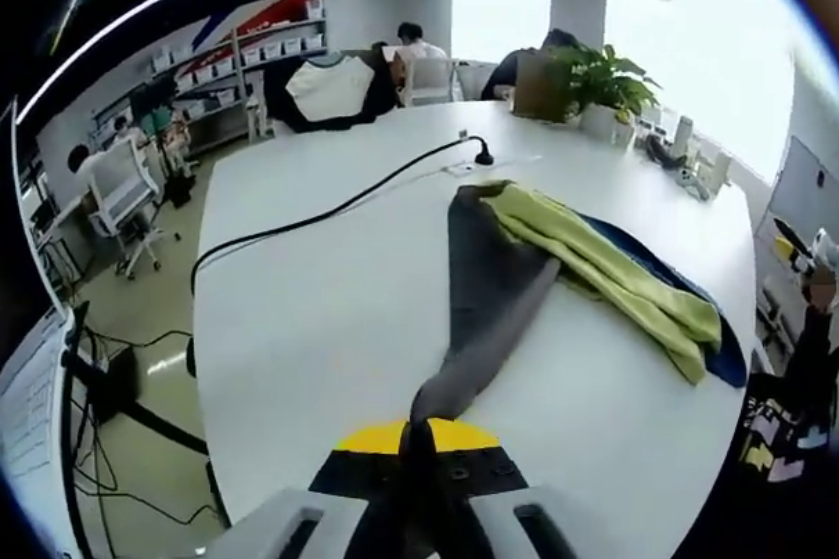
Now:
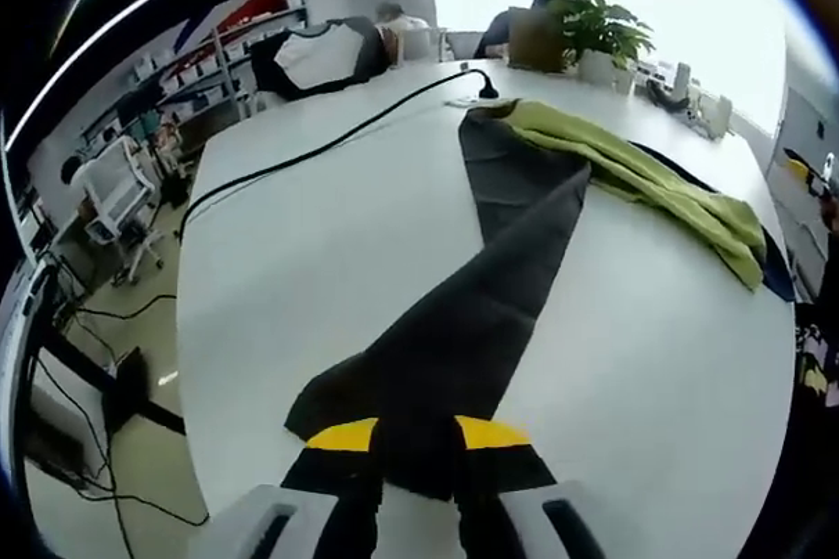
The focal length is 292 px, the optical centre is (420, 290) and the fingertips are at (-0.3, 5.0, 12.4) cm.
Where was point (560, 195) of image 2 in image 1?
[526, 296]
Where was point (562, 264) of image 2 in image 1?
[517, 367]
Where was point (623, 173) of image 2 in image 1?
[588, 275]
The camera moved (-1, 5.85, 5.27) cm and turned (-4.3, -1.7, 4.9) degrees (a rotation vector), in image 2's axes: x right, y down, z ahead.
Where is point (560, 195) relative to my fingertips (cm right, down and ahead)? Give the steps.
In image 1: (526, 296)
Lens distortion: too large to triangulate
Estimated depth ≈ 21.4 cm
Right of the camera ≈ 11.6 cm
Down from the camera ≈ -7.8 cm
Offset = (right, down, depth) − fingertips = (11.6, -7.8, 21.4) − (-0.3, 5.0, 12.4) = (11.9, -12.8, 9.0) cm
Between the fingers? no
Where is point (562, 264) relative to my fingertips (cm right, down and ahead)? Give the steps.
In image 1: (517, 367)
Lens distortion: too large to triangulate
Estimated depth ≈ 17.7 cm
Right of the camera ≈ 9.5 cm
Down from the camera ≈ -1.7 cm
Offset = (right, down, depth) − fingertips = (9.5, -1.7, 17.7) − (-0.3, 5.0, 12.4) = (9.8, -6.7, 5.3) cm
Between the fingers? no
